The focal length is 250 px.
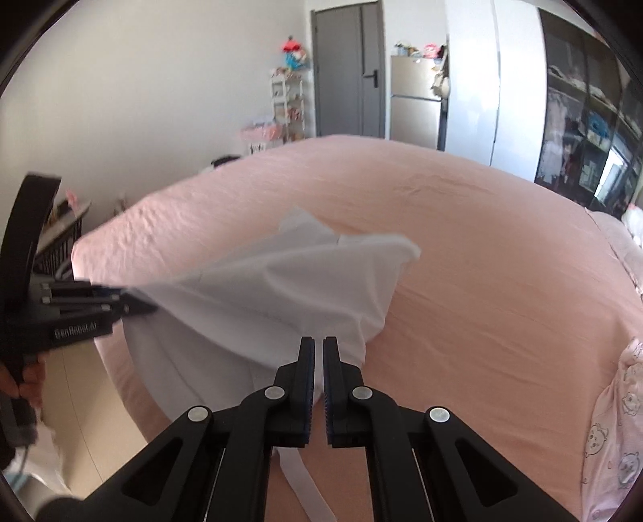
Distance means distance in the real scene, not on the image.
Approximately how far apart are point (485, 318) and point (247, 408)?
30.0 cm

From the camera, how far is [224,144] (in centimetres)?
181.3

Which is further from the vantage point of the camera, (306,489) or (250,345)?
(250,345)

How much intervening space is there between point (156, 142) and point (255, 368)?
76.59 inches

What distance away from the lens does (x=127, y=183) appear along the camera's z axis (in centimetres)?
126.3

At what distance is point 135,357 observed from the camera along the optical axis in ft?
0.611

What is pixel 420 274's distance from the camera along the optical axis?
12.96 inches

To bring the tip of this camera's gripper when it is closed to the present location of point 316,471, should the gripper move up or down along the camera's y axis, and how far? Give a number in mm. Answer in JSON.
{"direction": "down", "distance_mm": 115}

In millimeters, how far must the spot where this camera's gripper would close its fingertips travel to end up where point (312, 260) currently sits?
105

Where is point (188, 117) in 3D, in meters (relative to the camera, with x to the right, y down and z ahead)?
(-1.042, -1.272, 1.426)

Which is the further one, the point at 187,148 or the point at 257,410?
the point at 187,148

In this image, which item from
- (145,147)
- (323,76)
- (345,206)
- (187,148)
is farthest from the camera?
(323,76)

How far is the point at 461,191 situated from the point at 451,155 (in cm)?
55.7

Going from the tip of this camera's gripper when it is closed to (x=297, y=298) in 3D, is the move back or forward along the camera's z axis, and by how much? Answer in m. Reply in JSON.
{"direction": "forward", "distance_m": 0.083}

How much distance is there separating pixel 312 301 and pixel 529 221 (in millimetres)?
645

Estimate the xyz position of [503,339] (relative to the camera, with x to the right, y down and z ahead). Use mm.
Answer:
(219, 72, 231)

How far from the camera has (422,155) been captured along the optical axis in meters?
0.898

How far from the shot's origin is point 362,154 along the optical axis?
0.870m

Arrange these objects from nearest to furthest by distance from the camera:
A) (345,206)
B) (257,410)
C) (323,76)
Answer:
1. (257,410)
2. (345,206)
3. (323,76)

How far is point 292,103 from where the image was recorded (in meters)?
2.026

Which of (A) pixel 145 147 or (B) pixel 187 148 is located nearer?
(A) pixel 145 147

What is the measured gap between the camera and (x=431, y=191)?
1.904 feet

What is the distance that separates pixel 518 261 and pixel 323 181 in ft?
1.663

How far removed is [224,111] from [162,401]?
225.2cm

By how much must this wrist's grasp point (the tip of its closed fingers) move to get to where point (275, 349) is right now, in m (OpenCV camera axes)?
(-0.039, 0.023, 0.071)

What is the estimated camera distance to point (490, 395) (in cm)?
18.3

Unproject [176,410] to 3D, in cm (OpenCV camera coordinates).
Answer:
(-13.4, 12.1, 17.5)
